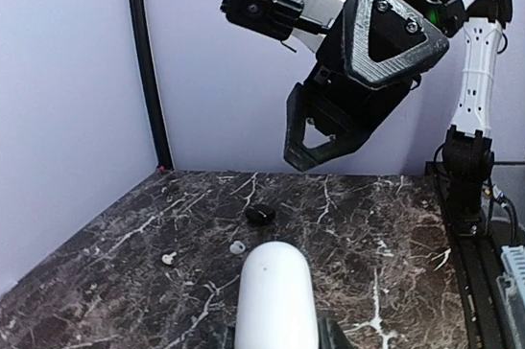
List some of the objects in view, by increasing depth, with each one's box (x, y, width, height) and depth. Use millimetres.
small white object: [161, 252, 16, 14], 493 mm
small white object: [229, 241, 17, 14], 511 mm
small black object: [245, 204, 30, 22], 581 mm

